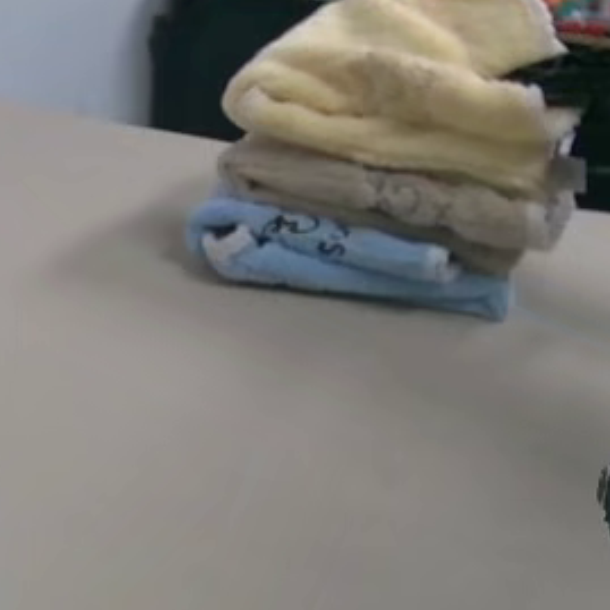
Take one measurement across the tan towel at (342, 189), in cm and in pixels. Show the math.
Real size: about 17.0 cm
Edges: (219, 168), (563, 228)
Apparent size = sqrt((563 - 219)^2 + (228 - 168)^2) = 349 px
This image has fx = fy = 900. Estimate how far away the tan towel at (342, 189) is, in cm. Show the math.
Distance from the camera = focal length * real size / apparent size = 900 * 17.0 / 349 = 43.8 cm
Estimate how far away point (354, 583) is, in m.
0.249
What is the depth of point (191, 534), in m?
0.262
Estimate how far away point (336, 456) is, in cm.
31.0
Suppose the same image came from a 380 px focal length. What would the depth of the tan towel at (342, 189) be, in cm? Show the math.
Distance from the camera = focal length * real size / apparent size = 380 * 17.0 / 349 = 18.5 cm
